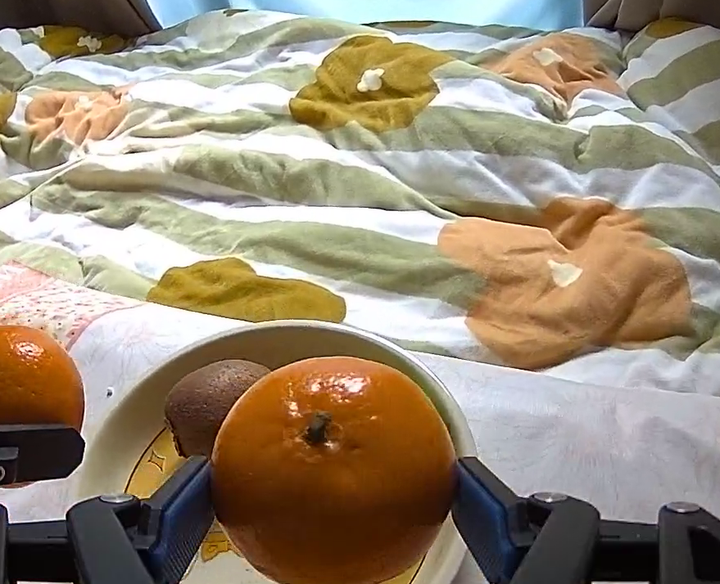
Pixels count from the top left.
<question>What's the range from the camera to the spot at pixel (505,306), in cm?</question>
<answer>61.7</answer>
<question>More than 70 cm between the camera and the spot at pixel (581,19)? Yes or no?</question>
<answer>Yes.</answer>
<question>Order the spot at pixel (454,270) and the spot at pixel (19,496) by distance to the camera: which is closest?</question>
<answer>spot at pixel (19,496)</answer>
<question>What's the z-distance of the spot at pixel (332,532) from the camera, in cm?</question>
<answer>11.3</answer>
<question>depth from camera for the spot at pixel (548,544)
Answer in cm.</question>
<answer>8.0</answer>
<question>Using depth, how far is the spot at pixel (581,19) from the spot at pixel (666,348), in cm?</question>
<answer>100.0</answer>
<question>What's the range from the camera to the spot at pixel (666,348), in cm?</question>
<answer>56.1</answer>
